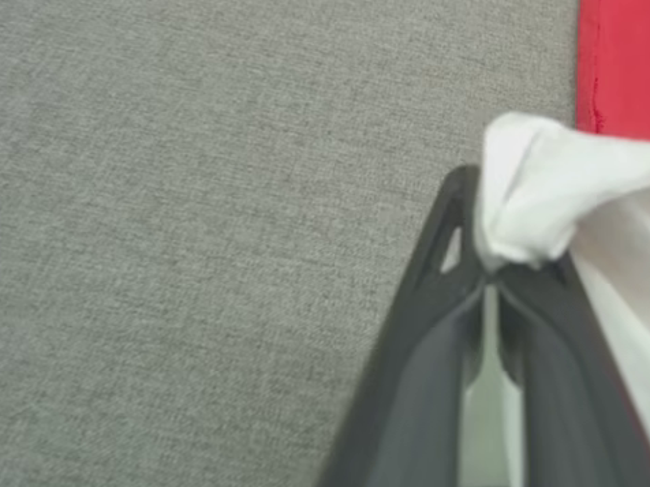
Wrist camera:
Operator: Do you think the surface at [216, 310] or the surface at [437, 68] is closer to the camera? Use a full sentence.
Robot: Of the surface at [437, 68] and the surface at [216, 310], the one nearer the lens is the surface at [216, 310].
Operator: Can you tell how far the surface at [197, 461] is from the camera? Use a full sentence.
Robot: Judging by eye, the surface at [197, 461] is 17.2 cm from the camera.
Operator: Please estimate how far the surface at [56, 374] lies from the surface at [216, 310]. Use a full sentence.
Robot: The actual distance between the surface at [56, 374] and the surface at [216, 310] is close to 3.9 cm.
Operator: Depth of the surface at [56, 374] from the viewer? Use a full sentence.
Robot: Relative to the camera, the surface at [56, 374] sits at a depth of 18.2 cm.
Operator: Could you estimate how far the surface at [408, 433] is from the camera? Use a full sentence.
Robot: The estimated depth of the surface at [408, 433] from the camera is 6.6 cm.
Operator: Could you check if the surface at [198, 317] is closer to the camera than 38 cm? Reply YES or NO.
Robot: YES
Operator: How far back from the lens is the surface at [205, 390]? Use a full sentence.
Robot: The picture puts the surface at [205, 390] at a depth of 17.9 cm.
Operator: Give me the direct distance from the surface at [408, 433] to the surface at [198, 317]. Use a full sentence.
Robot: The segment joining the surface at [408, 433] and the surface at [198, 317] has a length of 13.0 cm.
